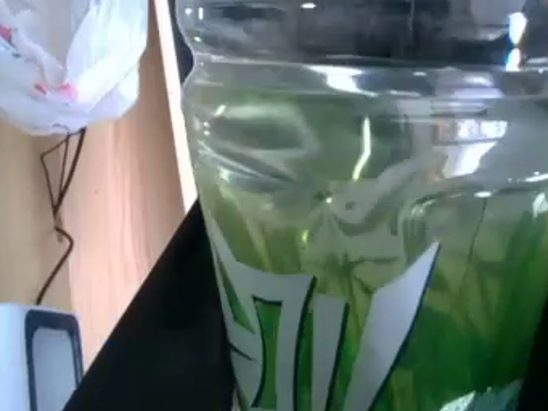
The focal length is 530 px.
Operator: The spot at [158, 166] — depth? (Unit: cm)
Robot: approx. 83cm
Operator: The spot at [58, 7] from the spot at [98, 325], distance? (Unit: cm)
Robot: approx. 41cm
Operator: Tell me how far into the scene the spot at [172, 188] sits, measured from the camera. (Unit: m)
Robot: approx. 0.82m
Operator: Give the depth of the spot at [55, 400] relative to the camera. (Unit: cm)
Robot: approx. 35cm
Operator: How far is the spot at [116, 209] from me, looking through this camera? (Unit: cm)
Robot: approx. 80cm
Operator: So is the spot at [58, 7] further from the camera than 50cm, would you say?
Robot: yes
